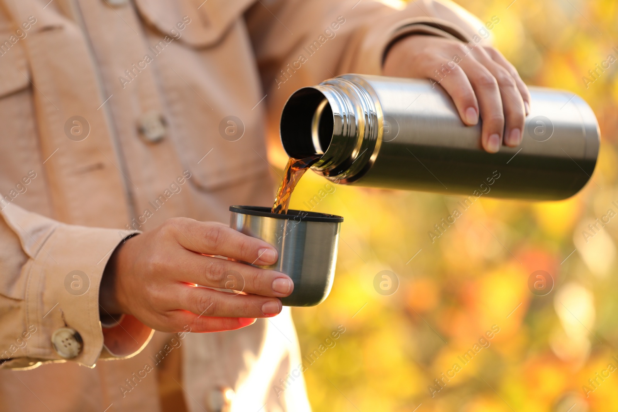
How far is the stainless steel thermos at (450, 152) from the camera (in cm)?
133.8
